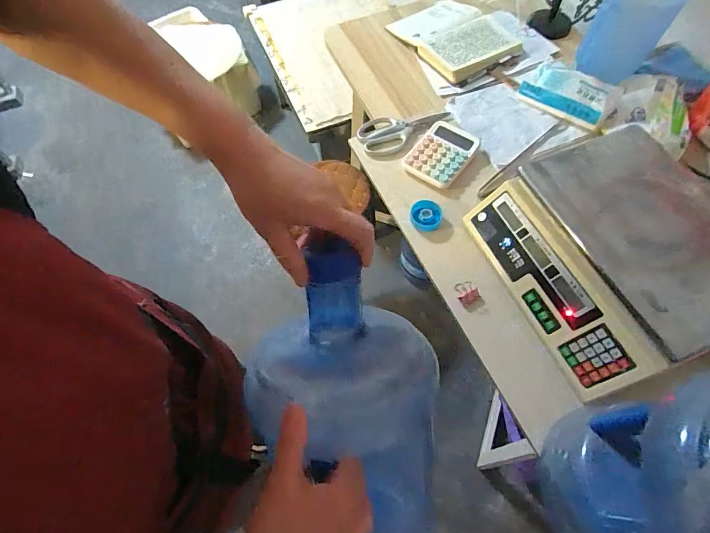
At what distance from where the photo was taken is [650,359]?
0.478 meters

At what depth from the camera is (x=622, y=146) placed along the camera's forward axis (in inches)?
23.60

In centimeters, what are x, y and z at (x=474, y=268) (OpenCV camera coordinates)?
(20.5, 0.3, 64.3)

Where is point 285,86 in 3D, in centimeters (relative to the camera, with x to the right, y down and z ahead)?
(-26.2, -68.0, 142.2)

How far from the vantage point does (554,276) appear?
562 millimetres

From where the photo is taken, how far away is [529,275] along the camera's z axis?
1.918 feet

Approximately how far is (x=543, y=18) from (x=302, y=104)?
0.802 metres

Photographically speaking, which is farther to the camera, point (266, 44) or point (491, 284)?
point (266, 44)

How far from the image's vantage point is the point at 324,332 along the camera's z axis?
1.196ft

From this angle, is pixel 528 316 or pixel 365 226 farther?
pixel 528 316

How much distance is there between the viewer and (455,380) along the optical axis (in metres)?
1.331

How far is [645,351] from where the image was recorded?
482mm

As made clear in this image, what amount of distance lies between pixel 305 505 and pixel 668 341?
0.482 m

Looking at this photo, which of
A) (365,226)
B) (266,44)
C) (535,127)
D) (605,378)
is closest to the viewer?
(365,226)

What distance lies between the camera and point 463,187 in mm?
726

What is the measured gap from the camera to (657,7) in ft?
2.376

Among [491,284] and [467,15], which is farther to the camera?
[467,15]

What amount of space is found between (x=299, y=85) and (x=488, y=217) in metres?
1.123

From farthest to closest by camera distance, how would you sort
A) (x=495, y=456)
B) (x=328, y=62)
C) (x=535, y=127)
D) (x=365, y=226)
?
(x=328, y=62)
(x=495, y=456)
(x=535, y=127)
(x=365, y=226)

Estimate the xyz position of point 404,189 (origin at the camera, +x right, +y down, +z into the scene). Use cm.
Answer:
(9.6, -14.9, 73.0)

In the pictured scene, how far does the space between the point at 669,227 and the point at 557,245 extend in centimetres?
14.5

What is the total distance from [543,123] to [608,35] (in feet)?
0.709

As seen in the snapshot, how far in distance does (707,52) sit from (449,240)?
2.523 feet
